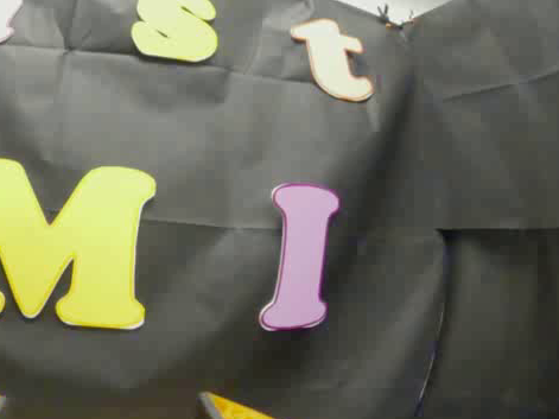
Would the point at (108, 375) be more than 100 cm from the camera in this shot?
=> no
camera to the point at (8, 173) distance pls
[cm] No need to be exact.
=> 58 cm
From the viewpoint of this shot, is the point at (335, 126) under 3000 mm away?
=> yes
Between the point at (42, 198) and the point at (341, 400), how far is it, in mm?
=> 826 mm
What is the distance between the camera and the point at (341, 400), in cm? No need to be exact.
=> 80 cm
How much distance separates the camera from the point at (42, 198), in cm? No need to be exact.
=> 61 cm
